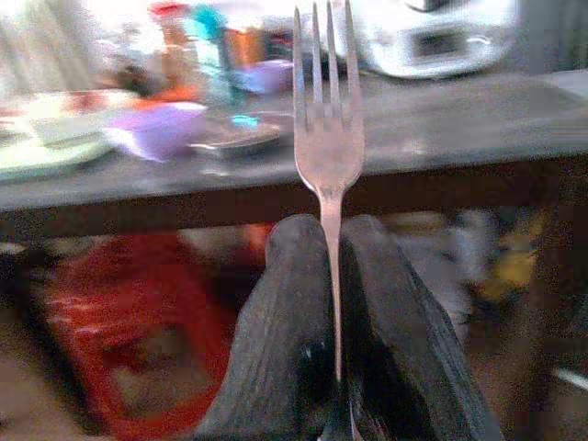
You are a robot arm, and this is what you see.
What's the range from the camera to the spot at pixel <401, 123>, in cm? 55 centimetres
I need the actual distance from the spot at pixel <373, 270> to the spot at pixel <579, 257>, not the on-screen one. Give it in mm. 571 millimetres
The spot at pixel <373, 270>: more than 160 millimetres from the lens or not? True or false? false
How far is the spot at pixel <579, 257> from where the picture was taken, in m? 0.50 metres
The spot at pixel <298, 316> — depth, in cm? 6 centimetres
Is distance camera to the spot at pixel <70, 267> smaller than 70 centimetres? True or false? false
